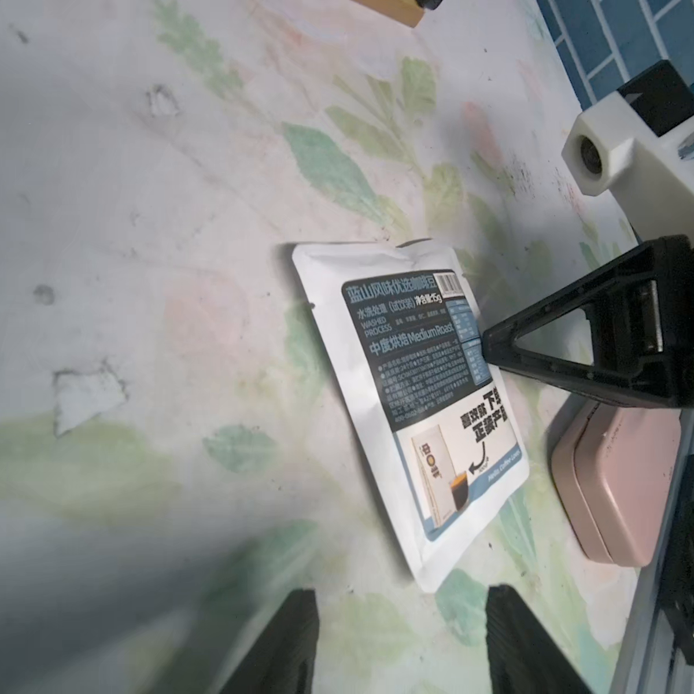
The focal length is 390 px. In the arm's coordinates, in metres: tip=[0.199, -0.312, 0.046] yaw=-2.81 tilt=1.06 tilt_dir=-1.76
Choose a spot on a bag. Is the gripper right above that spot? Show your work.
Bag: pixel (396, 312)
Spot straight below the gripper: (328, 582)
Gap right in the image ≈ 0.019 m
Gap up in the image ≈ 0.092 m
Image right, in the arm's axes = (cos(yaw), sin(yaw)) = (cos(-2.81), sin(-2.81)) = (-0.946, -0.326)
Image up, in the arm's axes = (-sin(yaw), cos(yaw)) = (0.326, -0.946)
Move = gap right * image right + gap up * image up = 0.019 * (-0.946, -0.326) + 0.092 * (0.326, -0.946) = (0.012, -0.093) m
Goal = tip + move = (0.199, -0.312) + (0.012, -0.093) = (0.211, -0.405) m
Distance to move = sqrt(0.012^2 + (-0.093)^2) = 0.094 m
Lined up (within 0.02 m)? 0.094 >= 0.02, so no
